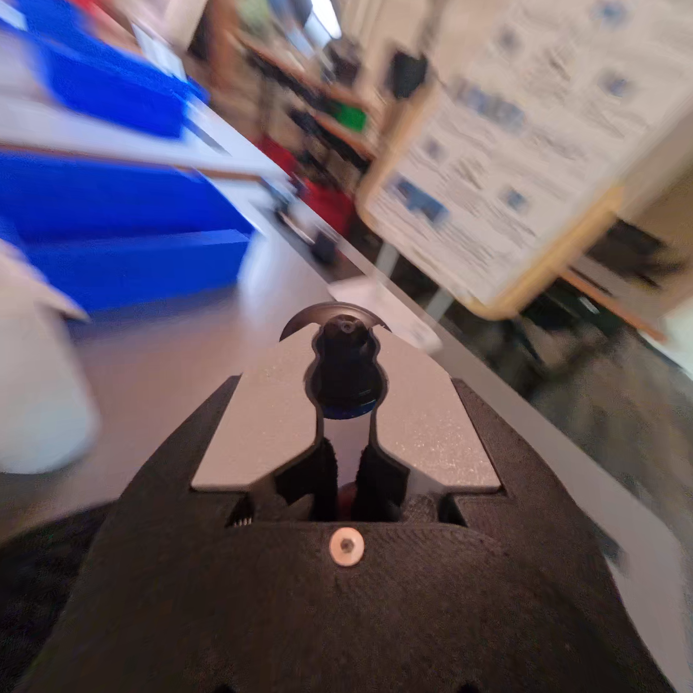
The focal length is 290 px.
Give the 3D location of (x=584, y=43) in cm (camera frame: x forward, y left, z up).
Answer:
(36.2, -29.6, 37.7)

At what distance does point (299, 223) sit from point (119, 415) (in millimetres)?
625

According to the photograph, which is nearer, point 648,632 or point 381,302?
point 648,632

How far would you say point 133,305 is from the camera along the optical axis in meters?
0.412

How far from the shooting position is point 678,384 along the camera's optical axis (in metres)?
3.070

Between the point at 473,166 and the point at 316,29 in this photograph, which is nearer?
the point at 473,166

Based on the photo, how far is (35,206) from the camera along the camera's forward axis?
1.363 ft

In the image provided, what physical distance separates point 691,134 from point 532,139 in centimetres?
639.1

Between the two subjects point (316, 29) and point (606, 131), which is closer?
point (606, 131)

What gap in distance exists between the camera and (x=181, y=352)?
1.277 feet

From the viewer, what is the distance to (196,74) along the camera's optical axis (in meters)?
3.904

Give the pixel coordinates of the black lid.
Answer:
[345, 375]

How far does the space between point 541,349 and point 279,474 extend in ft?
9.436

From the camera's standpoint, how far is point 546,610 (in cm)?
4.3

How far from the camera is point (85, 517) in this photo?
0.774 ft

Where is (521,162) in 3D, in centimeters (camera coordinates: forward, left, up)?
(40.5, -24.3, 25.6)

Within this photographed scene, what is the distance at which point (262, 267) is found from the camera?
0.584m

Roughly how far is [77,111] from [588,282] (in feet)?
6.226

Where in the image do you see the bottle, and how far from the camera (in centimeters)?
(38, 393), 20.2 centimeters
